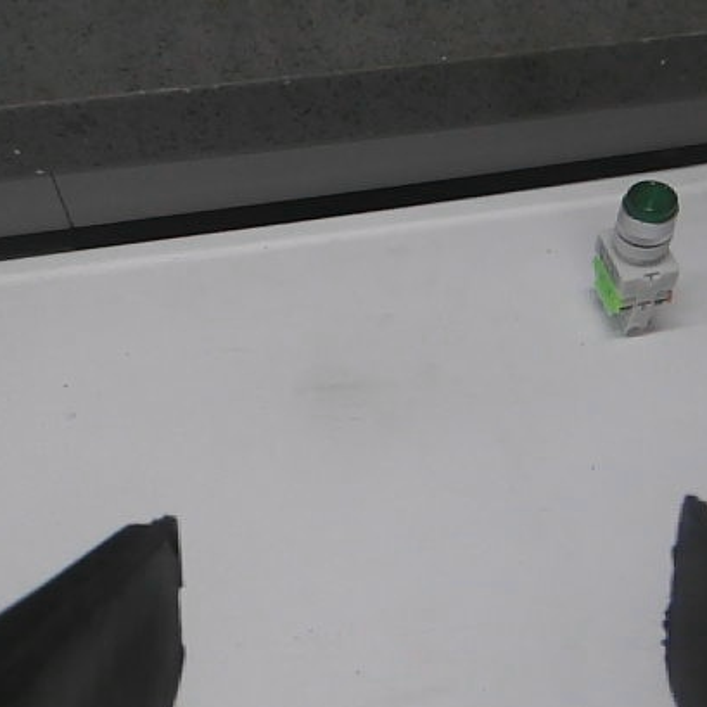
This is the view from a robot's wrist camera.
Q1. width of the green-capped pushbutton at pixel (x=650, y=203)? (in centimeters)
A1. Maybe 2.5 centimeters.

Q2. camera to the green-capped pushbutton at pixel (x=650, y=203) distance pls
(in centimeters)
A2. 39.1 centimeters or so.

